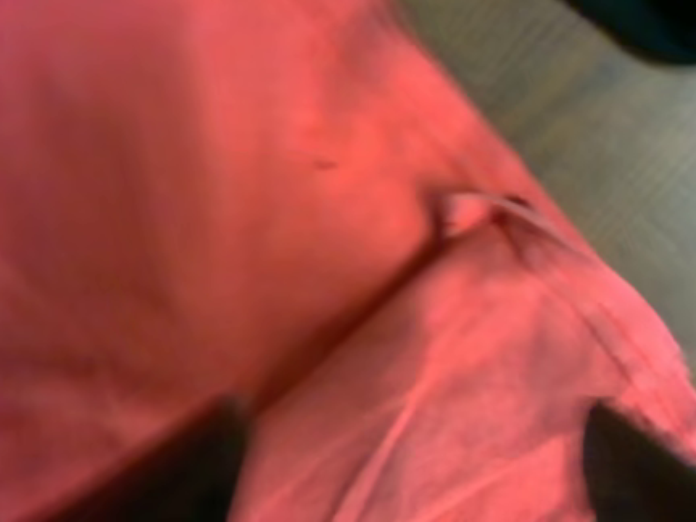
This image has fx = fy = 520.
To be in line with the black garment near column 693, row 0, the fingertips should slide 70 mm to the right.
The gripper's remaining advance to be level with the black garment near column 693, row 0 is 69 mm.
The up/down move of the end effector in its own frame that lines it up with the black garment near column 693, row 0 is 70 mm up.
